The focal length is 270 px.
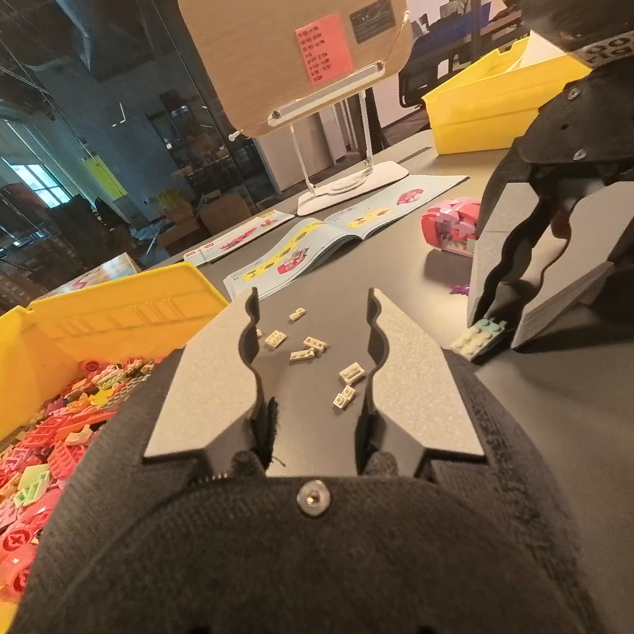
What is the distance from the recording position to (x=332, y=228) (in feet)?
1.25

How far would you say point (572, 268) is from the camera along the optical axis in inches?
5.81

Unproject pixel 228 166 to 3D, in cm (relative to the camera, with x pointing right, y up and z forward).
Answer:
(-130.6, 222.1, 391.9)

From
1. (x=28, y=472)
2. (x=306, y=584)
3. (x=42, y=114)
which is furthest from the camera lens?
(x=42, y=114)

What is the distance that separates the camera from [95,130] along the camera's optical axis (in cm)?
403.9

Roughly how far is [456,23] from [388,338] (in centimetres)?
255.9

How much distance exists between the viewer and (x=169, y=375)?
0.265 feet

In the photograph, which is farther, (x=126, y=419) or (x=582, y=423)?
(x=582, y=423)

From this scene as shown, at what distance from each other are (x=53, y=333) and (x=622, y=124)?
0.53 m

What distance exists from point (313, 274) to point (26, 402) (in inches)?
14.35

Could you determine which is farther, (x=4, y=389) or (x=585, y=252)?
(x=4, y=389)

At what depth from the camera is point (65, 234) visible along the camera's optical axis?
2.94 metres

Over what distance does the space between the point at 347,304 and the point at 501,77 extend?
0.40 meters

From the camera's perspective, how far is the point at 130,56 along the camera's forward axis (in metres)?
3.68

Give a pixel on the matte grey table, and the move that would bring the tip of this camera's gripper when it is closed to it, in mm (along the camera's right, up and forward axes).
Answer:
[568,429], offset (126, -72, -19)

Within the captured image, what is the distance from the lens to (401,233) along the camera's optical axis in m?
0.34

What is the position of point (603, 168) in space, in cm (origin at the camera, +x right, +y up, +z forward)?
(15.6, 8.1, 14.5)

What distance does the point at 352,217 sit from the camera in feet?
1.40
